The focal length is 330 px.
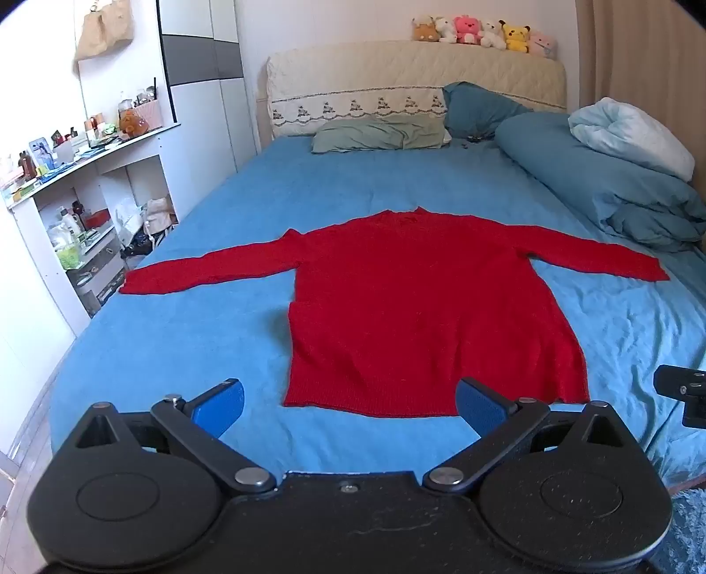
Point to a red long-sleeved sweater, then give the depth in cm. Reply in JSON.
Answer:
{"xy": [419, 300], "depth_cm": 52.3}

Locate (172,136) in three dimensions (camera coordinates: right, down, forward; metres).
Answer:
(-0.681, -0.661, 1.010)

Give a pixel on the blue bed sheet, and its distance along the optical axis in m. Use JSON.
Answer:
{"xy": [212, 309], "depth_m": 0.575}

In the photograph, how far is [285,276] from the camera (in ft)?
2.040

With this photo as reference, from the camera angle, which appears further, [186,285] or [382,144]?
[382,144]

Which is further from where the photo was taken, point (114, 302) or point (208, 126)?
point (208, 126)

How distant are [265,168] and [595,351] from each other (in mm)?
1298

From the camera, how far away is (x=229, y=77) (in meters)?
1.353

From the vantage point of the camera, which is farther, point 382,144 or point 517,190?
point 382,144

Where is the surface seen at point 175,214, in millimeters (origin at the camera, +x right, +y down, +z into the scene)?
(-662, -355, 1099)

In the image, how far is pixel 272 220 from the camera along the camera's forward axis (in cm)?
84.1

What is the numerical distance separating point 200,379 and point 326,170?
0.956 metres

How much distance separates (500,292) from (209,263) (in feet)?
1.944

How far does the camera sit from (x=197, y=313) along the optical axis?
56.9 cm

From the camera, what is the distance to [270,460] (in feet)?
1.103

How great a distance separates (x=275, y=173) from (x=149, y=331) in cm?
87.1

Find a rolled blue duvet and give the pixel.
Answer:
(618, 176)

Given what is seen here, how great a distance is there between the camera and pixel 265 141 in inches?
70.48

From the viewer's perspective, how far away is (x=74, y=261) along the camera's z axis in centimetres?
85.4

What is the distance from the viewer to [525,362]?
1.316ft
